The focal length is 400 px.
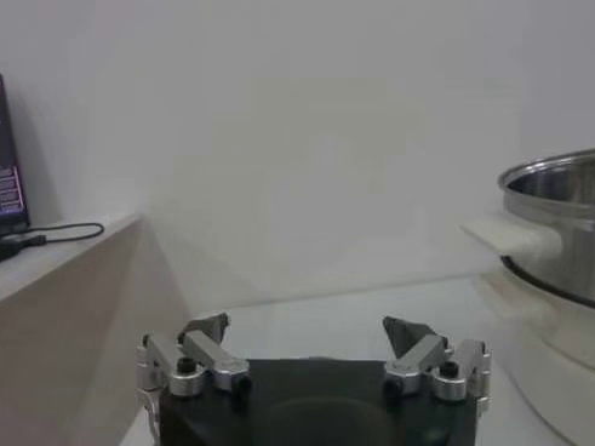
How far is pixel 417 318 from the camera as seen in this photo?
0.585m

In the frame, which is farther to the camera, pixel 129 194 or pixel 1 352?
pixel 1 352

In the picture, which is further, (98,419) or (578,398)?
(98,419)

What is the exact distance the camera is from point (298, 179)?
664 millimetres

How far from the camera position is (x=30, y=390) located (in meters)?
0.805

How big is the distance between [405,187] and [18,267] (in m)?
0.546

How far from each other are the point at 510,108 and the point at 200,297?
606mm

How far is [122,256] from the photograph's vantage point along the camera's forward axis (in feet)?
2.337

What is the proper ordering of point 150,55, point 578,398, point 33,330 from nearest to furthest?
point 578,398, point 150,55, point 33,330

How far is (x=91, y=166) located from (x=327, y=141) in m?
0.404

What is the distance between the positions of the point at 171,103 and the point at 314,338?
432 mm

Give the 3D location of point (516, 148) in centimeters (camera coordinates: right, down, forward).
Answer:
(34.8, -11.8, 63.6)

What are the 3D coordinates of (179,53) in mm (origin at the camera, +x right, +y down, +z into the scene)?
(-186, -266, 624)

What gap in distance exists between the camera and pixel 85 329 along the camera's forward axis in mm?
756

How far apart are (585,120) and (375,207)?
0.348m

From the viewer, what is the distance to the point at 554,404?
34.3 centimetres

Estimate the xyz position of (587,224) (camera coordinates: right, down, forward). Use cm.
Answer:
(20.0, 0.1, 27.6)

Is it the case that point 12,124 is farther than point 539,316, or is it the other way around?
point 12,124

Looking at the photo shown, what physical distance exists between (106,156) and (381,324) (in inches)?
20.63

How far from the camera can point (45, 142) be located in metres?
0.667

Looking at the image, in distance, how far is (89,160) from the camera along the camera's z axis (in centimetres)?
67.1

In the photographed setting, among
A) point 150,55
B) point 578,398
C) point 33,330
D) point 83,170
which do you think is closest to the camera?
point 578,398

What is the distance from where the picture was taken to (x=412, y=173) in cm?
65.3
